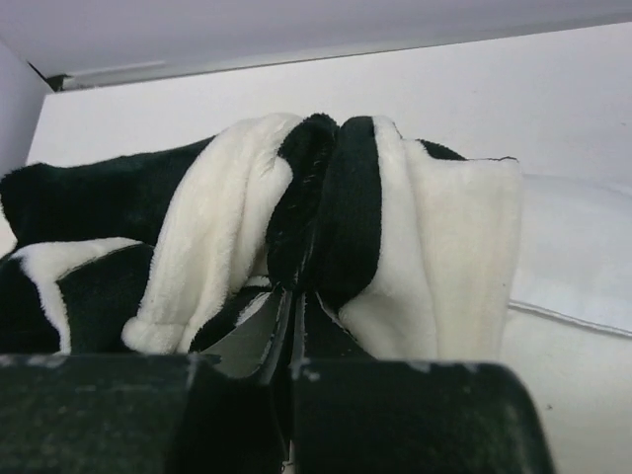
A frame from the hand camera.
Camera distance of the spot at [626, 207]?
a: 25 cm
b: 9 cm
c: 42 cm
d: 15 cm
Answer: c
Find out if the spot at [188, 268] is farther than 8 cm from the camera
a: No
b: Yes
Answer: b
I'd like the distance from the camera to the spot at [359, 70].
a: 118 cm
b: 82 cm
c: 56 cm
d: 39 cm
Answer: c
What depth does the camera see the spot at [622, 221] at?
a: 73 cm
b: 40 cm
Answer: b
